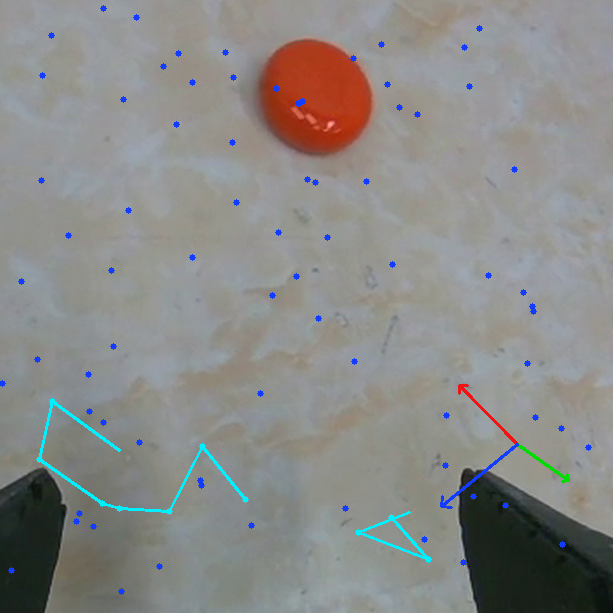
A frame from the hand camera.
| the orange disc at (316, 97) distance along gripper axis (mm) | 191 |
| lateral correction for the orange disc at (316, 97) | right |
